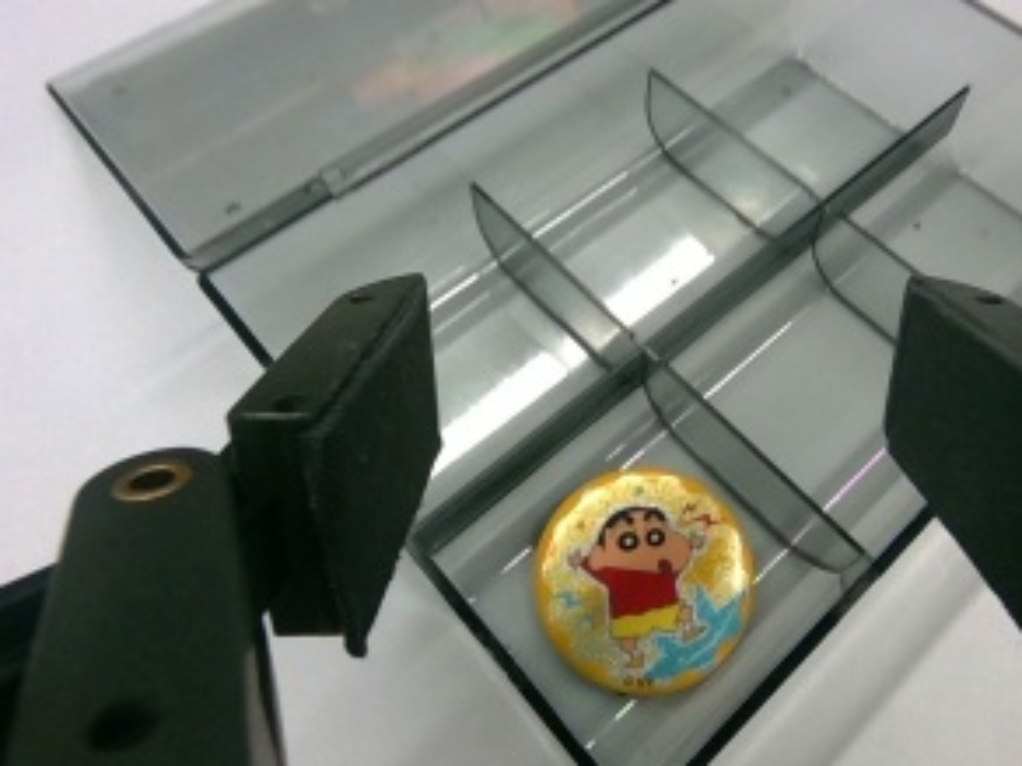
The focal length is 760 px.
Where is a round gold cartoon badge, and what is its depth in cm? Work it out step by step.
Location: (642, 547)
Edges: (644, 470), (644, 694)
Apparent span = 694 - 470 = 224 px
True span ≈ 4.3 cm
Distance = focal length * true span / apparent span = 760 * 4.3 / 224 = 14.6 cm
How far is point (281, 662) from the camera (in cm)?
15.3
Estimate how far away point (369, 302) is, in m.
0.095
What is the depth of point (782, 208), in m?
0.194
